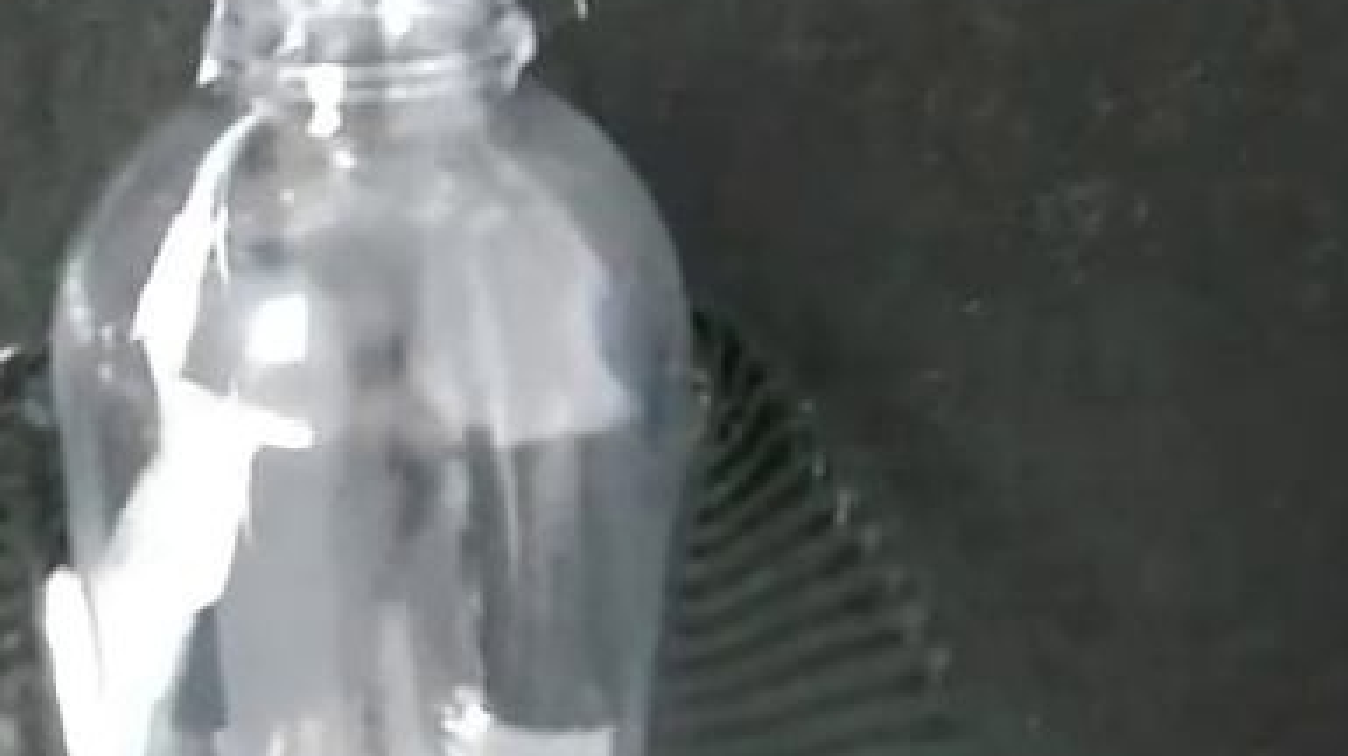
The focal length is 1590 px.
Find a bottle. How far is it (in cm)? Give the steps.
Pixel: (372, 320)
Edges: (61, 418), (688, 418)
Size in the image = 688 − 61 = 627 px
Physical size ≈ 4.5 cm
Depth = focal length × physical size ÷ size in the image = 1590 × 4.5 ÷ 627 = 11.4 cm
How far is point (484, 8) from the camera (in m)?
0.111
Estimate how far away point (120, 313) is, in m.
0.113
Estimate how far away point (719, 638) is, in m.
0.096
